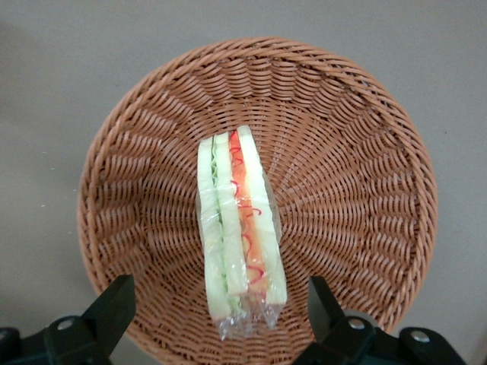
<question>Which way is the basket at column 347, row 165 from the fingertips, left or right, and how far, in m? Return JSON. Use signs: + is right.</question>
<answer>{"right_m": 0.107}</answer>
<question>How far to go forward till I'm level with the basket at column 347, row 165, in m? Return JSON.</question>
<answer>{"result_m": 0.119}</answer>
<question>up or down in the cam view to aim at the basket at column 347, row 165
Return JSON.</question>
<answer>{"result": "up"}</answer>
